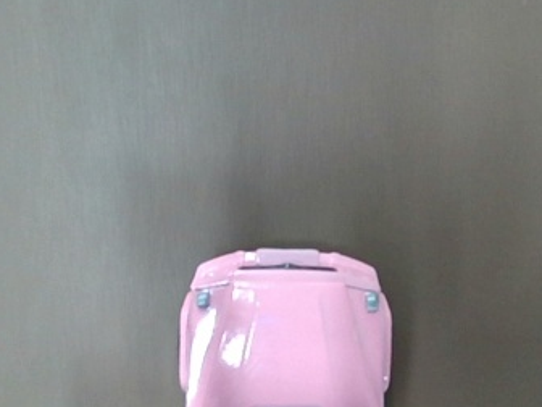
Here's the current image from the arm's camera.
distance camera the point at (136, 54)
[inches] 6.9 inches
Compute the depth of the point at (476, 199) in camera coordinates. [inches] 6.9 inches
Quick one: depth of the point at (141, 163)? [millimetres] 174 millimetres
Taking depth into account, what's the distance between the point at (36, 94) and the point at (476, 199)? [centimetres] 12.3 centimetres
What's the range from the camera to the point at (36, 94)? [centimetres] 17.5 centimetres
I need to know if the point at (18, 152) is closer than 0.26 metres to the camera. yes
